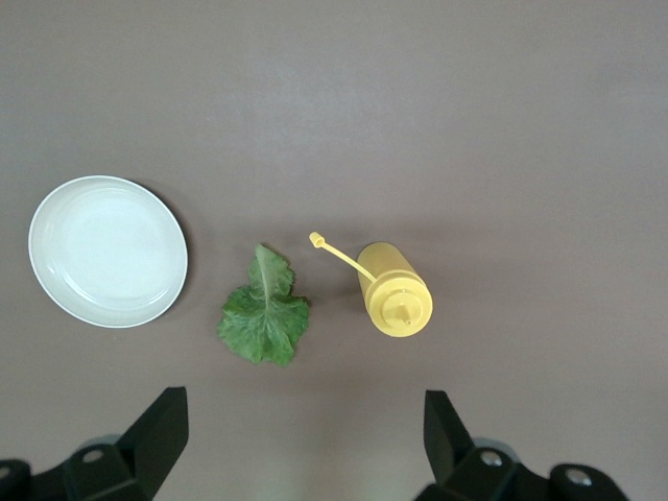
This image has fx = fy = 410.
What distance is the yellow squeeze bottle at (396,297) from the camera at in m? Tell me briefly.
Answer:
Around 0.376 m.
What's the distance from my viewpoint to the green lettuce leaf at (266,314) in m? Tell me briefly.
Answer:
Roughly 0.536 m from the viewpoint.
what depth is the cream-white plate at (108,252) at
In m, please. Tell me briefly.
Answer:
Maybe 0.530 m.
Is point (140,365) set back farther from the camera than point (343,38)?
Answer:
Yes
